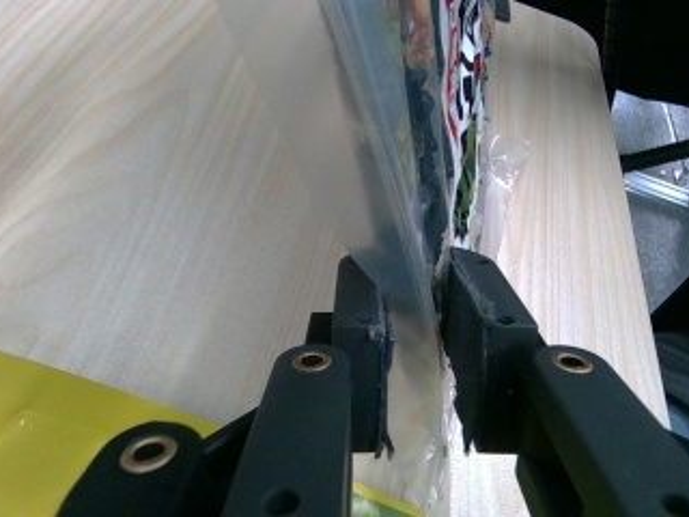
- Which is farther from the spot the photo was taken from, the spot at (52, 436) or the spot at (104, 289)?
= spot at (104, 289)
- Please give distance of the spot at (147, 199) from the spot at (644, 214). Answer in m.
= 1.395
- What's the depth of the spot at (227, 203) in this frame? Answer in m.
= 0.194
